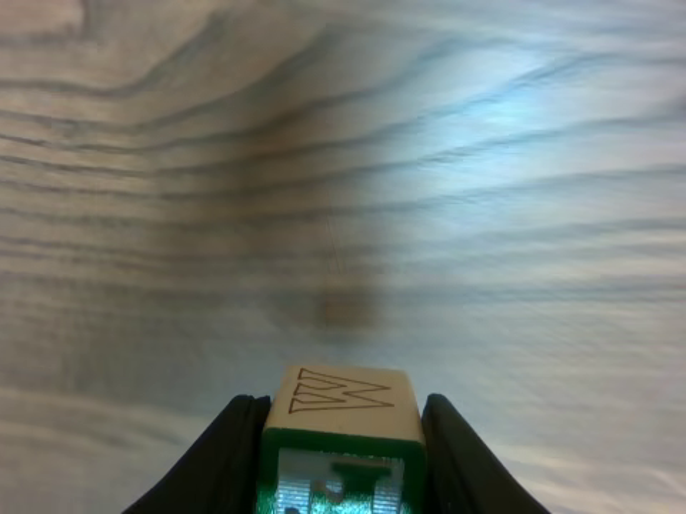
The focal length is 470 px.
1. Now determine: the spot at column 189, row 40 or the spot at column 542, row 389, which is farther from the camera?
the spot at column 542, row 389
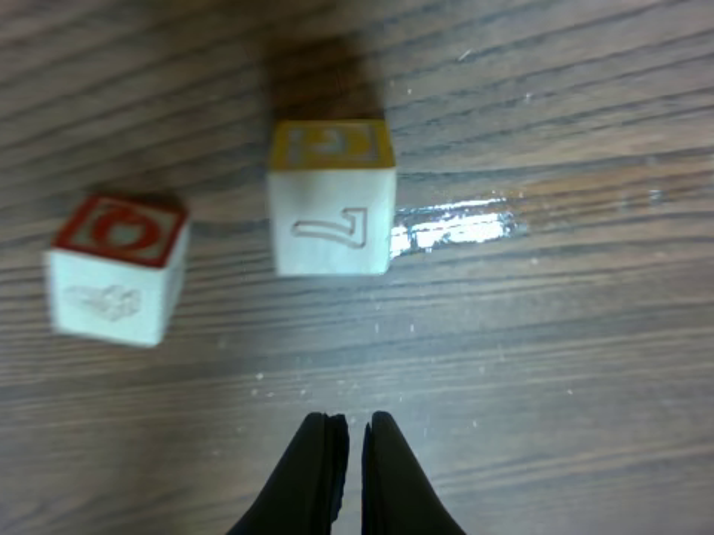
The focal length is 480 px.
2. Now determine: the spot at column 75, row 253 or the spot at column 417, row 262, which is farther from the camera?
the spot at column 417, row 262
